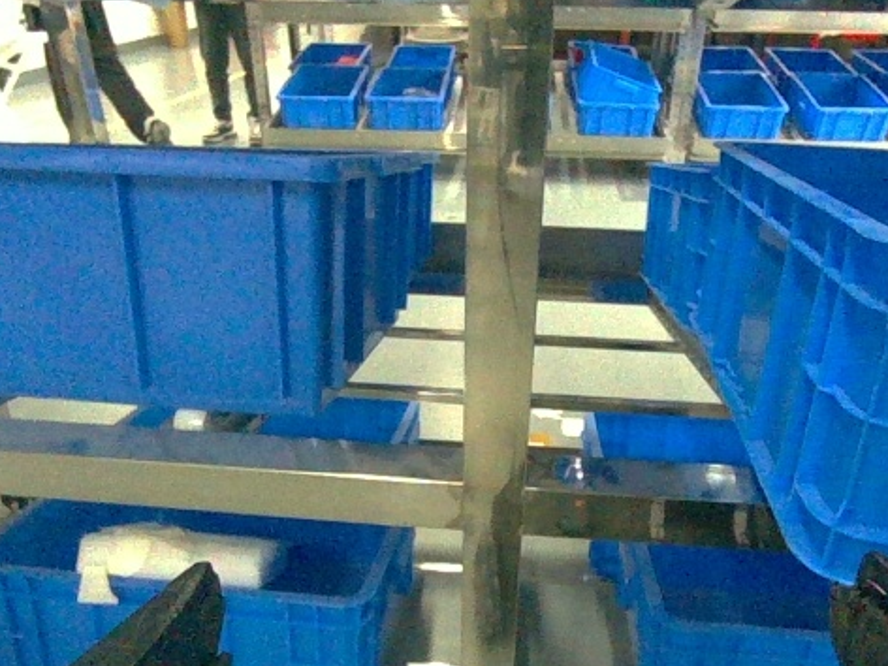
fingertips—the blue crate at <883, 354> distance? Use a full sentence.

The blue crate at <883, 354> is located 0.278 m from the end effector's fingertips.

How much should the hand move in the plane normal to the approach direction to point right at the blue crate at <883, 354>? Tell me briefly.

Move 0.165 m to the right and 0.076 m down.

